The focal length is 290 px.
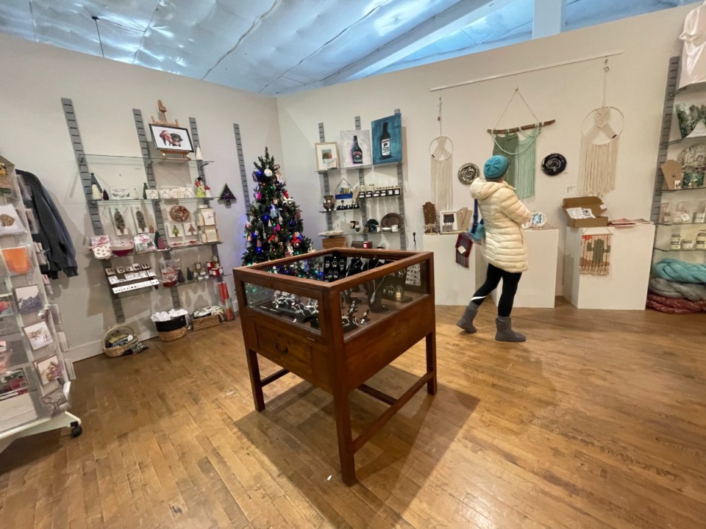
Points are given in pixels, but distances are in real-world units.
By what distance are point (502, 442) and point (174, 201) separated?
149 inches

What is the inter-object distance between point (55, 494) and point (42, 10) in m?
4.28

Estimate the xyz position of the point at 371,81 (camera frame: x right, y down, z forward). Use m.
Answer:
(0.25, -2.41, 3.79)

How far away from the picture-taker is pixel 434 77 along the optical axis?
11.7 feet

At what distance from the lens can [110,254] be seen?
285 centimetres

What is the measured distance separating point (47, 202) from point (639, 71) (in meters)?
5.80

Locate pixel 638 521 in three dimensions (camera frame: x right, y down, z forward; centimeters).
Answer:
(112, 100, 112)

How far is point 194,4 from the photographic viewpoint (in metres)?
2.86

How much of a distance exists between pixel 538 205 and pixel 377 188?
1990mm

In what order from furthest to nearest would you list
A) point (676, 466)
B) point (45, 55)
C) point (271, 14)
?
1. point (271, 14)
2. point (45, 55)
3. point (676, 466)

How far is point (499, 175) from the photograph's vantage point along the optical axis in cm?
233

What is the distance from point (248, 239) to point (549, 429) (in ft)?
11.1

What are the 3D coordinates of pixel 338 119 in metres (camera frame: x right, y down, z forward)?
(-0.20, -2.03, 4.02)

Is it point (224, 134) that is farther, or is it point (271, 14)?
point (224, 134)

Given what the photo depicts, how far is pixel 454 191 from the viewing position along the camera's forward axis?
148 inches

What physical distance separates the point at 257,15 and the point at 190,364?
146 inches

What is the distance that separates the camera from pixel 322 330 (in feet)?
4.20

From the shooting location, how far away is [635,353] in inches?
88.6

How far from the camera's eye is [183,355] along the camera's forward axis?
2795mm

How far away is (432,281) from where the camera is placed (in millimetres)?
1793

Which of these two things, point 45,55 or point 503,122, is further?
point 503,122

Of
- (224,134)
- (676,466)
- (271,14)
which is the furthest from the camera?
(224,134)

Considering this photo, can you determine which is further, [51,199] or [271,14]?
[271,14]
